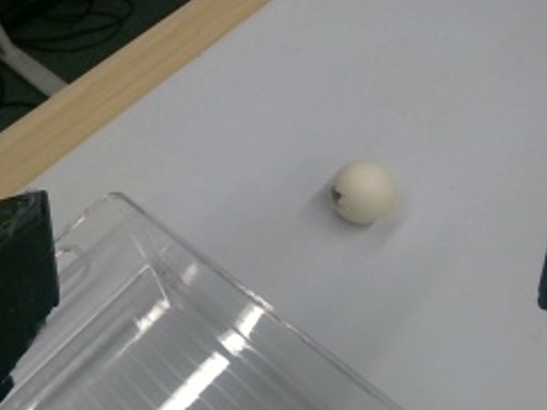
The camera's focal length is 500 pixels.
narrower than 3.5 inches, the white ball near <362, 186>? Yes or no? Yes.
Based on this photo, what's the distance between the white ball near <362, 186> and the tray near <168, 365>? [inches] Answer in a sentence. The tray near <168, 365> lies at a distance from the white ball near <362, 186> of about 6.2 inches.
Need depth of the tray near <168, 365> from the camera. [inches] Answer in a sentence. From the lens, the tray near <168, 365> is about 11.5 inches away.
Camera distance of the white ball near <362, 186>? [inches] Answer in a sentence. Looking through the camera, the white ball near <362, 186> is about 12.0 inches away.
